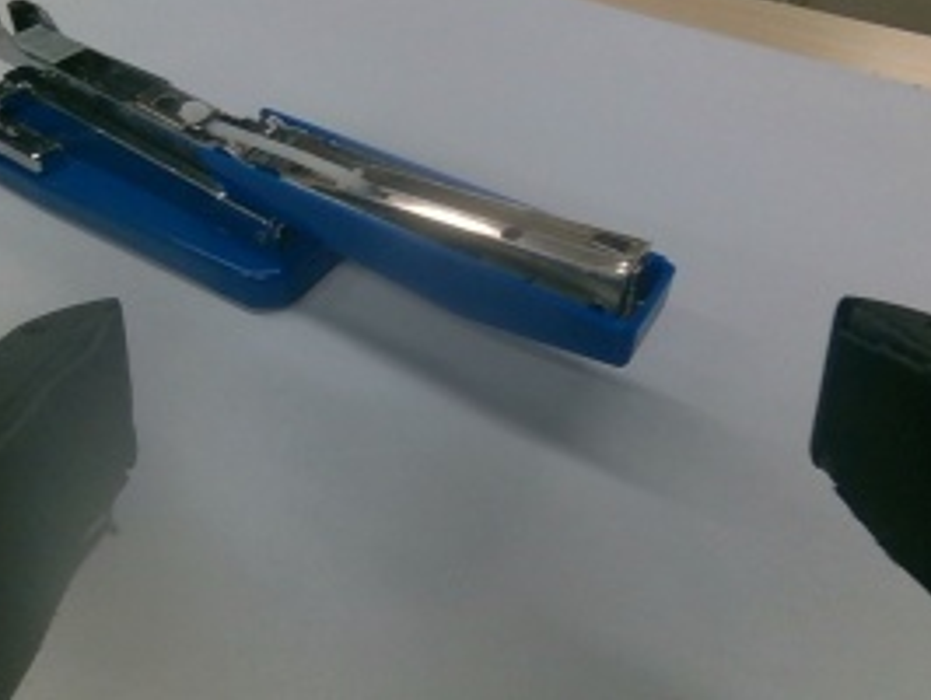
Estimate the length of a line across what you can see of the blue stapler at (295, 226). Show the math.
Physical span ≈ 4.6 cm
Edge pixels: (265, 306), (332, 133)
Span in pixels = √((332 − 265)² + (306 − 133)²) = 186 px
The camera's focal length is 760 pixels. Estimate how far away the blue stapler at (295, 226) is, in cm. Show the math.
Depth = focal length × physical span ÷ span in pixels = 760 × 4.6 ÷ 186 = 18.8 cm
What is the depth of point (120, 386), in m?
0.086
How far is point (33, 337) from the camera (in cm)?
7.9
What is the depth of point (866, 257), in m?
0.208
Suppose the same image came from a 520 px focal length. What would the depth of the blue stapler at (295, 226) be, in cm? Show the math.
Depth = focal length × physical span ÷ span in pixels = 520 × 4.6 ÷ 186 = 12.9 cm
